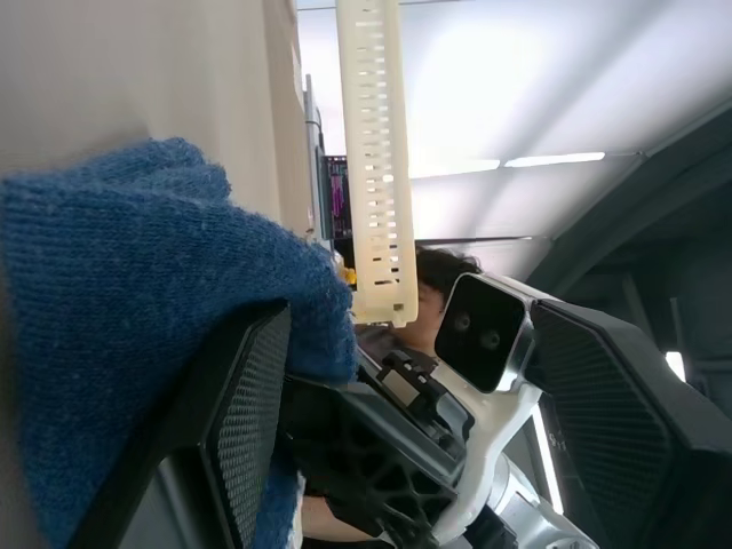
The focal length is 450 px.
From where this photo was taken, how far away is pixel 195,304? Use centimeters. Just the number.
7.8
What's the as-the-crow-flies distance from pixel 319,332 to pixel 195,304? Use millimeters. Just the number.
43
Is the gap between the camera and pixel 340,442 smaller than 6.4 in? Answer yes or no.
yes
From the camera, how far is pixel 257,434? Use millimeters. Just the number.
79
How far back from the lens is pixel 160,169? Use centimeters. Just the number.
9.4
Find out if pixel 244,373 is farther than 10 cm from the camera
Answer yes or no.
no
